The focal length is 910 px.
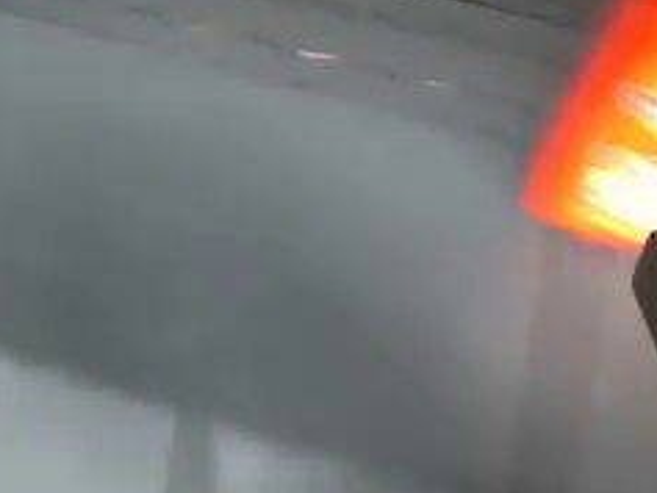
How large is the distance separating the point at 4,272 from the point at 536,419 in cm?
20.2

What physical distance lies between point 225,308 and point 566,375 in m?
0.126

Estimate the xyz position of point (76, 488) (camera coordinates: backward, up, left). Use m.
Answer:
(-0.288, -0.080, 0.083)

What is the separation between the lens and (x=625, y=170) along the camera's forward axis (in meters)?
0.339

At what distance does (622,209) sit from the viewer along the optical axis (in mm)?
352

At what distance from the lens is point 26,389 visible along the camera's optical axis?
0.306m

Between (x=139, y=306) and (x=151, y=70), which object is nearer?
(x=139, y=306)

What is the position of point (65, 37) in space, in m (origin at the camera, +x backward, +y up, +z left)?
(-0.409, 0.096, 0.122)

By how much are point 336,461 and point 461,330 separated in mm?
72

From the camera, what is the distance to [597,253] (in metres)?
0.374

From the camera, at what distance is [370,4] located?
37.7 centimetres

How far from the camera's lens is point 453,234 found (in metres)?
0.369

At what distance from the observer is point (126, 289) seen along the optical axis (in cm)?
33.6

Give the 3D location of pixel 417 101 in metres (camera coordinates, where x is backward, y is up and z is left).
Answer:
(-0.406, 0.063, -0.037)

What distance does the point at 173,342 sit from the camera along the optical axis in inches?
12.77

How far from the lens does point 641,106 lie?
31.7cm

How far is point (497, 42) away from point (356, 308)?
126mm

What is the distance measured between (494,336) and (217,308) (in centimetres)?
10.3

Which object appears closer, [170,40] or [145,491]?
[145,491]

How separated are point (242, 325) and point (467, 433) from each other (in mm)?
88

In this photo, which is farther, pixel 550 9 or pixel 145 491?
pixel 550 9
